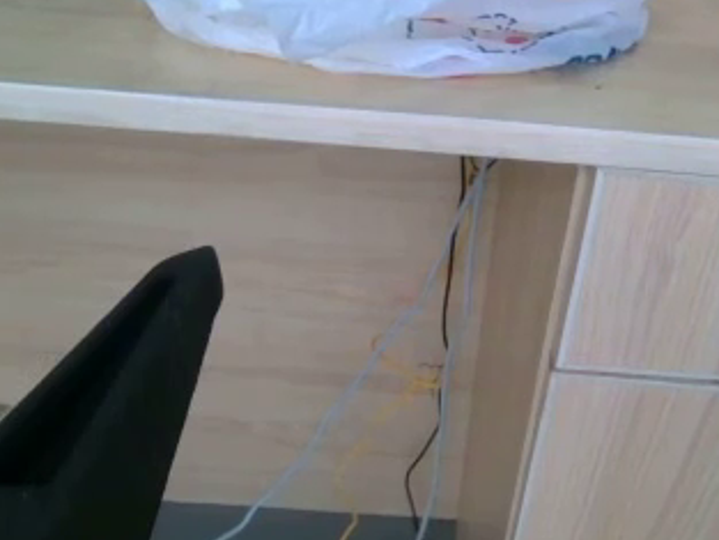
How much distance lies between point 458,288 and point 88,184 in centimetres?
48.1

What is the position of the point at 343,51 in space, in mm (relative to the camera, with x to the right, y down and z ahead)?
(-6, -106, 381)

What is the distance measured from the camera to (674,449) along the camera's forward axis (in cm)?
47.0

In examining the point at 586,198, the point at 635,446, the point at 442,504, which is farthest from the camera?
the point at 442,504

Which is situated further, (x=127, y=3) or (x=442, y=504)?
(x=442, y=504)

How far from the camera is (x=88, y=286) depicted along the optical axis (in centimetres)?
110.4

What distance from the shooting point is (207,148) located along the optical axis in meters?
0.94

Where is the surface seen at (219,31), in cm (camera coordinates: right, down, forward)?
(-6.7, -11.9, 39.8)

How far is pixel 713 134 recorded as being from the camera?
349mm

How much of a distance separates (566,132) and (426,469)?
0.95m

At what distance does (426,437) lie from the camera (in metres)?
1.17

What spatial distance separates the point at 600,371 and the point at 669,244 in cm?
9.5

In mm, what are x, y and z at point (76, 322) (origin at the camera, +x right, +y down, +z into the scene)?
(-398, 79, 1151)

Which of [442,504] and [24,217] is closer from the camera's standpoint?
[24,217]

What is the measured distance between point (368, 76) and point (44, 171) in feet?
2.37

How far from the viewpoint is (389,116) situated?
0.36m

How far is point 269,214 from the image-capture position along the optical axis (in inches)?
38.82

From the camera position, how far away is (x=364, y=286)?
3.353ft

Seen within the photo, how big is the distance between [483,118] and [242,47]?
13.2cm

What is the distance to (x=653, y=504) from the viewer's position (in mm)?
502

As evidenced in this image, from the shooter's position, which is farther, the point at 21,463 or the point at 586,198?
the point at 586,198

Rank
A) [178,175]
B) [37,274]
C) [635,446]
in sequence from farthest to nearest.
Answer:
1. [37,274]
2. [178,175]
3. [635,446]

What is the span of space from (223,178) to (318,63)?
23.22 inches
